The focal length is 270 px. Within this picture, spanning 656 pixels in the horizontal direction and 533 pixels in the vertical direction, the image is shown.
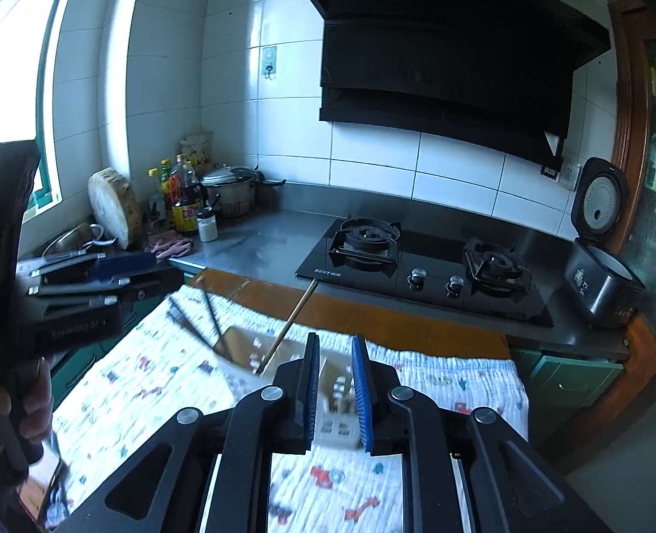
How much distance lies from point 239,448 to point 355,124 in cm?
103.7

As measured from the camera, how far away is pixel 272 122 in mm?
996

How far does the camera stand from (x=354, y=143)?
0.95 meters

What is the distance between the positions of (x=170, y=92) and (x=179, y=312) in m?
0.94

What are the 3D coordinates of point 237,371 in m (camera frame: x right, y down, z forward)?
(-0.101, 0.116, 0.276)

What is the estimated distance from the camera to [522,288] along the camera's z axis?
682mm

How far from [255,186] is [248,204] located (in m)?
0.08

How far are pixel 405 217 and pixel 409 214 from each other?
1.9cm

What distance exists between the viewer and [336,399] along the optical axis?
0.856ft

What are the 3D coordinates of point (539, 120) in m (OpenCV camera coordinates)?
(0.697, -0.492, 0.606)

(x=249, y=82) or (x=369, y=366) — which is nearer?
(x=369, y=366)

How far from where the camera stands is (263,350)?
0.32m

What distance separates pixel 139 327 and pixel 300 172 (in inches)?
32.94

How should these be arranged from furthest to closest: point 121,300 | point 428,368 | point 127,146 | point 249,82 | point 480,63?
point 249,82
point 127,146
point 480,63
point 428,368
point 121,300

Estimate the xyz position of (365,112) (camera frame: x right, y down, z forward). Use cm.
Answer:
(12.7, -52.8, 83.0)

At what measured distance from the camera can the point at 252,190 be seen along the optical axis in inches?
41.10

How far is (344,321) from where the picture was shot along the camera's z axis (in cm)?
55.8

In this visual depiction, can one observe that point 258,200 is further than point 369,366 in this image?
Yes

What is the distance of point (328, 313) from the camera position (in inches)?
22.75

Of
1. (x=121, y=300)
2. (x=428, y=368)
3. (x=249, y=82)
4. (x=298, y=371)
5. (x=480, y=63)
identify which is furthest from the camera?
(x=249, y=82)

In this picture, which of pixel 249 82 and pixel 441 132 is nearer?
pixel 441 132

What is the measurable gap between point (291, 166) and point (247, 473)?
1.13m

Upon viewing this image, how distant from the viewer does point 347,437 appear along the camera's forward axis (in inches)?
11.80
